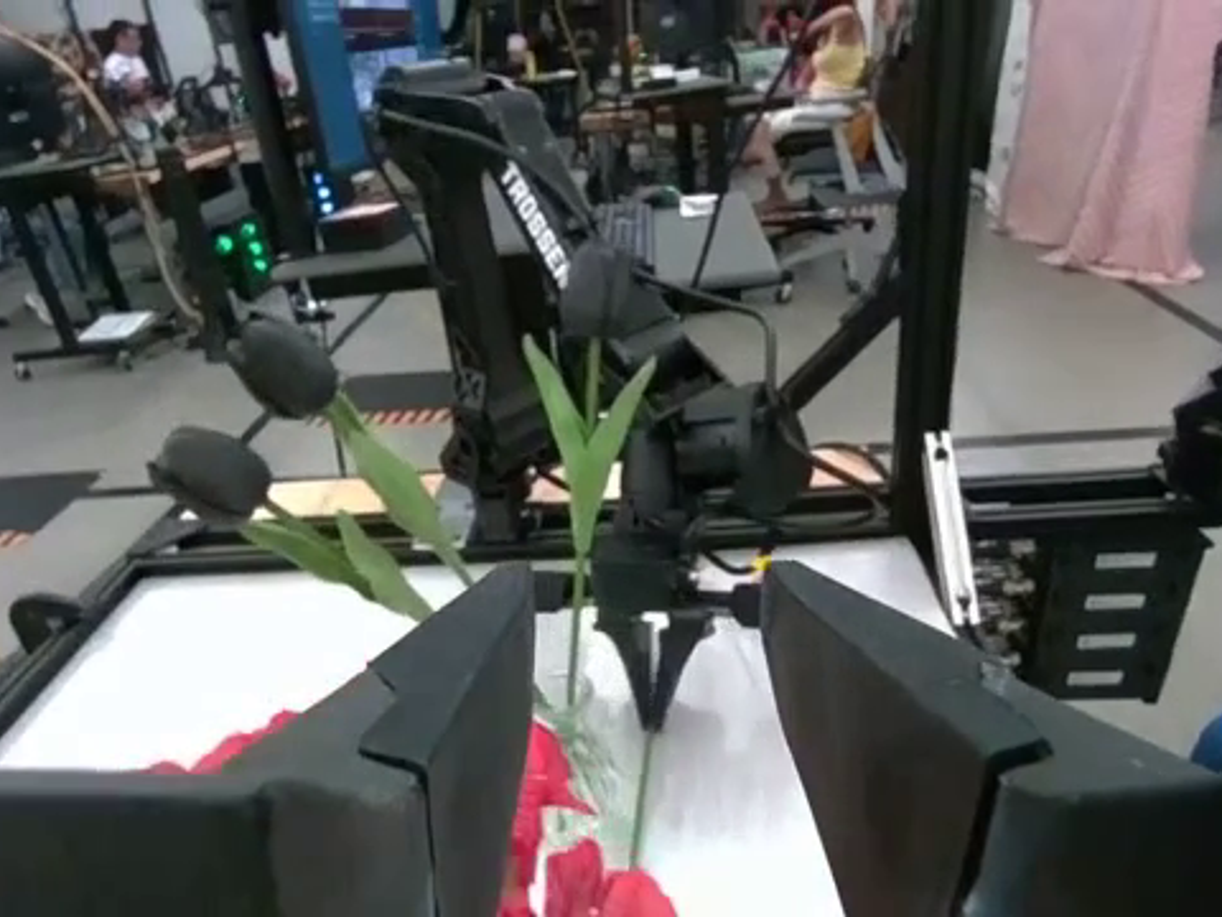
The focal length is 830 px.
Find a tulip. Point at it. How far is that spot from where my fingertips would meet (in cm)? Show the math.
Where the fingertips would meet: pixel (651, 611), depth: about 11.0 cm
Tulip: pixel (207, 472), depth: about 32.3 cm
Forward = object depth - fingertip depth = 32.3 - 11.0 = 21.3 cm
Right of the fingertips: about -15.4 cm
Down from the fingertips: about -1.7 cm
Straight-line distance = sqrt(forward^2 + right^2 + down^2) = sqrt(21.3^2 + (-15.4)^2 + (-1.7)^2) = 26.3 cm
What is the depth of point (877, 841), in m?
0.077
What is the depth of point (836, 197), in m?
3.704
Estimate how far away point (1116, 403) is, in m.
2.559
